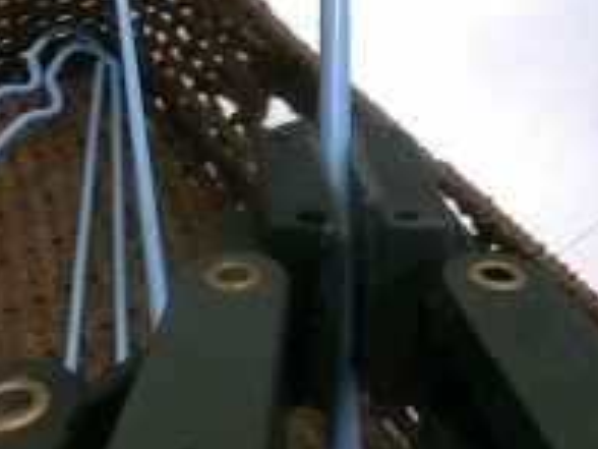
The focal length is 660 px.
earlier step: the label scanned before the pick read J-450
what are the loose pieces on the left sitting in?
they're in a brown woven basket.

What is the depth value of the spot at (498, 313)? Report lengths in millimeters. Roughly is fine. Don't use digits.
seventy-three millimetres

camera to the spot at (218, 7) distance pls
Report lengths in millimeters. Roughly is fine. Don't use digits.
two hundred seventy-three millimetres

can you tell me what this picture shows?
dark gripper fingers are closed around a thin light blue rod, with more blue bent wire pieces lying in a brown woven basket.

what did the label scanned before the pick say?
it said J-450.

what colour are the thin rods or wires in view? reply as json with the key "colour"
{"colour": "light blue"}

